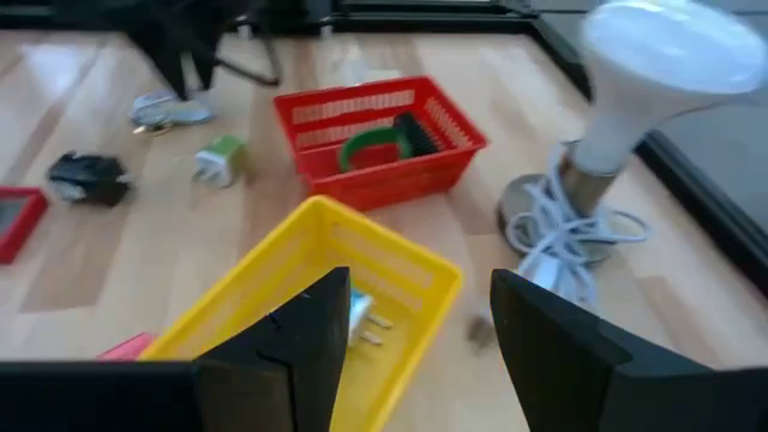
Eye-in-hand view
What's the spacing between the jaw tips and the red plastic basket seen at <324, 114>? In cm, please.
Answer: 27.9 cm from the fingertips.
